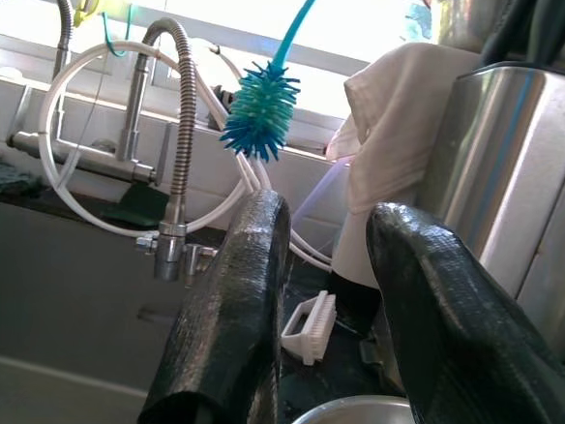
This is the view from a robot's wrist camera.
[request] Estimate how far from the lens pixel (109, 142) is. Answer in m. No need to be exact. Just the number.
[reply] 0.49
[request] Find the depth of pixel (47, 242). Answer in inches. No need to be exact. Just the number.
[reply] 18
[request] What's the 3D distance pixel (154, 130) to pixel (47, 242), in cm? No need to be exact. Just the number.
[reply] 19
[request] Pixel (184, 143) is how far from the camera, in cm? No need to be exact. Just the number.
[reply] 34
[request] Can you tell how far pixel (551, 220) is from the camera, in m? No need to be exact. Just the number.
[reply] 0.24
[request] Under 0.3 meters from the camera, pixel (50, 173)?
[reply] No
